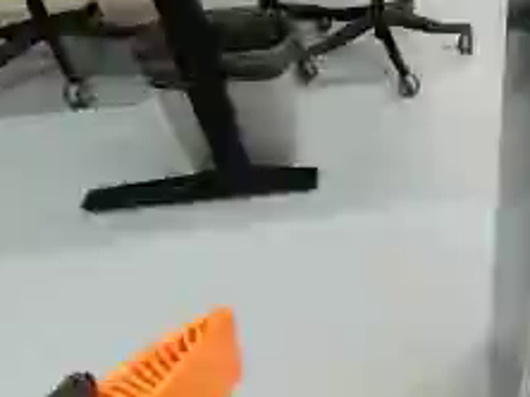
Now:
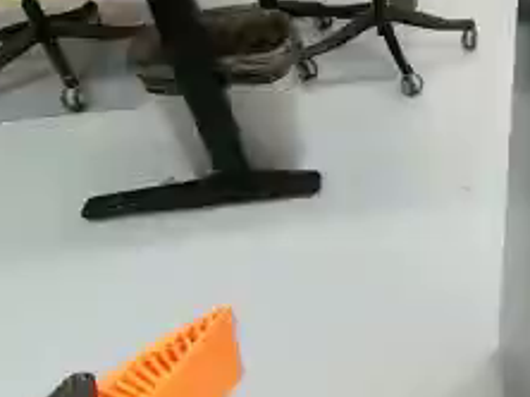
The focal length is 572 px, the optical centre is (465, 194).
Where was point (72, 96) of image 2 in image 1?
[75, 93]
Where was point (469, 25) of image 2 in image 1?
[465, 28]
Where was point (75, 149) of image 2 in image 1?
[76, 144]
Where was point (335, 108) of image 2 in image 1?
[334, 107]
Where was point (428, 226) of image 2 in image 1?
[422, 221]
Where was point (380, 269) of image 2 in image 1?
[375, 262]
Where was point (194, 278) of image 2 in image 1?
[192, 269]
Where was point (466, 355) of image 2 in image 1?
[458, 345]
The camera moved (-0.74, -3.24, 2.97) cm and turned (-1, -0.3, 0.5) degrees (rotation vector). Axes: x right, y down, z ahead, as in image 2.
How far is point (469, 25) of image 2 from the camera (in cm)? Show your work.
In image 1: (465, 28)
Lens distortion: small
Without the rotation = (465, 28) rotated by (1, 0.3, -0.5) degrees = (467, 17)
Disparity in y = 17 - 25 = -8 px, too small to triangulate
Depth by eye: about 197.6 cm
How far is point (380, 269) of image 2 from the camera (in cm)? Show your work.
In image 1: (375, 262)
Lens distortion: small
Without the rotation = (375, 262) rotated by (1, 0.3, -0.5) degrees = (379, 253)
Disparity in y = 253 - 269 = -16 px
Pixels from centre = 253 - 194 = 59 px
Depth = (focal length * move down - pixels from centre * move ahead) / disparity = (572 * (-3.24) - 59 * 2.97) / (-16) = (-1853.28 - 175.23) / (-16) = -2028.51 / (-16) = 126.8 cm
